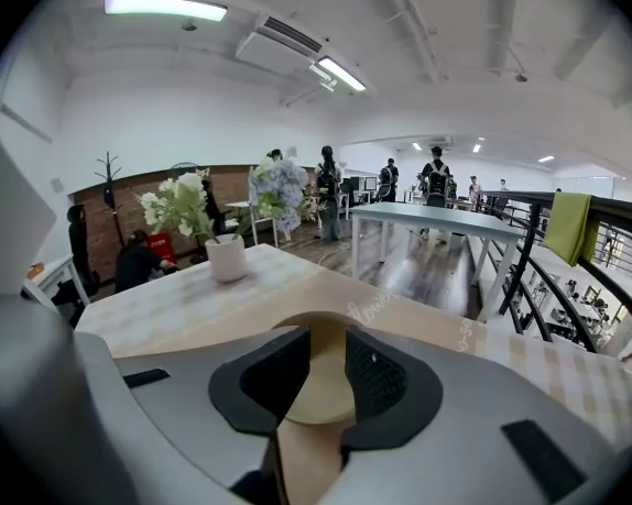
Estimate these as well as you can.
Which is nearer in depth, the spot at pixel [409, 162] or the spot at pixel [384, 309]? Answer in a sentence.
That would be the spot at pixel [384, 309].
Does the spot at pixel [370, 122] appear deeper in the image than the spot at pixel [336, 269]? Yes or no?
Yes.
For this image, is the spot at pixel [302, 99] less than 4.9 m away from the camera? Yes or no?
Yes.
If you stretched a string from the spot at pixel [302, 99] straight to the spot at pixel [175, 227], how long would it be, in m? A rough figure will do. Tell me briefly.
Close to 3.6 m.
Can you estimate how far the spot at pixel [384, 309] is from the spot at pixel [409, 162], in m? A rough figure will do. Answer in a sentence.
They're about 5.1 m apart.
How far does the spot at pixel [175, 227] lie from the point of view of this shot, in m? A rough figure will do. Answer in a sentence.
The depth is 2.2 m.
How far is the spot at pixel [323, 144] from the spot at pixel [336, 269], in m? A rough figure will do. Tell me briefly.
~3.3 m
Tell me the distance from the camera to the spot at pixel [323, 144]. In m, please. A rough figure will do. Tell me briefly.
Somewhere near 3.6 m.
